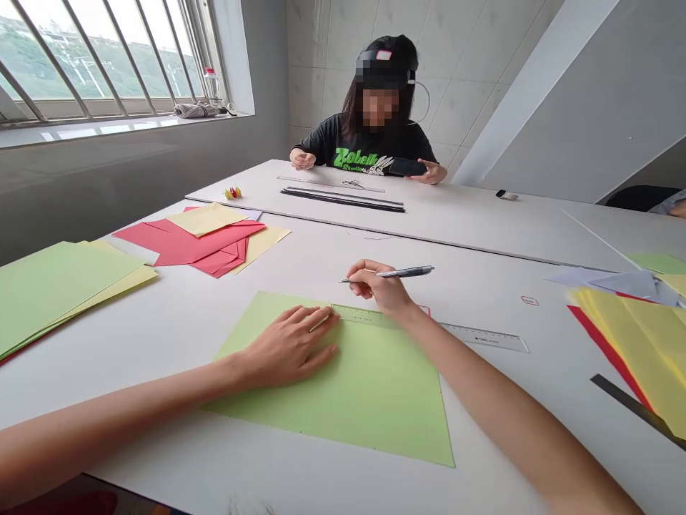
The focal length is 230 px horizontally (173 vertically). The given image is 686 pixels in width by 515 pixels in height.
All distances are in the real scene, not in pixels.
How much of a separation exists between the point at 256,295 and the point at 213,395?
182mm

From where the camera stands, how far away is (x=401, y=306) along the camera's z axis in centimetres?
30.5

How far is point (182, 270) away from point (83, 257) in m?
0.19

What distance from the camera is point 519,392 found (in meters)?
0.24

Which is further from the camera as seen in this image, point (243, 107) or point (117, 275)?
point (243, 107)

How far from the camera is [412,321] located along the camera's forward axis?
0.30 m

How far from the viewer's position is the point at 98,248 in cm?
41.6

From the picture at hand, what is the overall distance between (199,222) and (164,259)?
16.6cm

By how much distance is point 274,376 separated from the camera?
25.8 centimetres

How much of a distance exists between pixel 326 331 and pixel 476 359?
0.594 feet

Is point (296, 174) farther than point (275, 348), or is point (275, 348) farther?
point (296, 174)

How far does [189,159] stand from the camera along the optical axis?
1040 millimetres

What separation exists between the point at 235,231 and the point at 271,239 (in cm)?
9.2

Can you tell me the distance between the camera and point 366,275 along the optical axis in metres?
0.32

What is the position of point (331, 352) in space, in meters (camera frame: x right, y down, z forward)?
(-0.016, 0.171, 0.306)

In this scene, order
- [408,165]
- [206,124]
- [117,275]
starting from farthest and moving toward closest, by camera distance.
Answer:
[206,124] > [408,165] > [117,275]

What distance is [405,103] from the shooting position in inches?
30.84

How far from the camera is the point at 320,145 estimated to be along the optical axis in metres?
0.96

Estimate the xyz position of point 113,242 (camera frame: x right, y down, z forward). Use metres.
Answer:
(-0.482, -0.040, 0.438)

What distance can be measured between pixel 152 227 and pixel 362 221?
0.52m

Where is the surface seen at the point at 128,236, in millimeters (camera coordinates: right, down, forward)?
(-477, -61, 464)

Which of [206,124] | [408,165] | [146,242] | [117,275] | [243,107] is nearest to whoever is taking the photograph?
[117,275]

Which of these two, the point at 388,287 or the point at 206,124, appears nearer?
the point at 388,287
